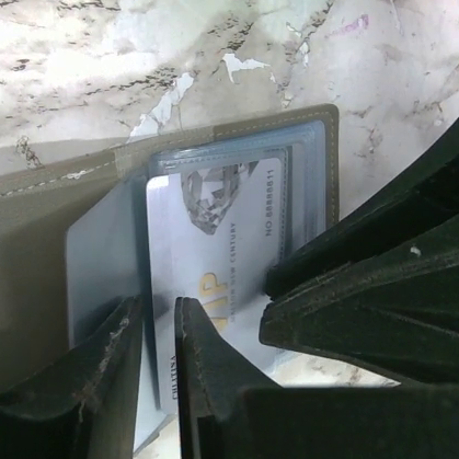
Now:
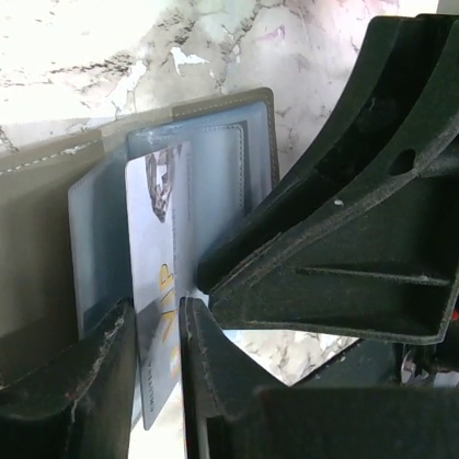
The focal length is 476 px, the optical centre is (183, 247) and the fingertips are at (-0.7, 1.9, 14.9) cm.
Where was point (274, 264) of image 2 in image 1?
[332, 299]
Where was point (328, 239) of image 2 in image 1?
[399, 285]
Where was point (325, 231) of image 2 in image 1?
[394, 278]
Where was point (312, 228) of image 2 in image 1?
[381, 271]
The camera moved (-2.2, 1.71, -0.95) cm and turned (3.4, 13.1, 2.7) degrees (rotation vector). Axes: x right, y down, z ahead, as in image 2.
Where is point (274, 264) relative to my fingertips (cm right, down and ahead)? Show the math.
In image 1: (332, 299)
Lens distortion: small
Corrected for the turn = (332, 299) rotated by (-3.4, -13.1, -2.7) degrees = (222, 321)
Shift in y = 321 - 264 = 57 px
Pixels from centre = 321 - 247 = 74 px
Depth = (focal length * move down - pixels from centre * move ahead) / shift = (476 * 1.71 - 74 * (-0.95)) / 57 = (813.96 - (-70.3)) / 57 = 884.26 / 57 = 15.5 cm
Right of the camera = (x - centre x) * depth / focal length = (274 - 183) * 15.5 / 476 = 3.0 cm
Down from the camera = (y - centre y) * depth / focal length = (264 - 247) * 15.5 / 476 = 0.6 cm
From the fingertips = (right, down, depth) - fingertips = (3.0, 0.6, 15.5) - (-0.7, 1.9, 14.9) = (3.7, -1.3, 0.6) cm
Between the fingers? maybe
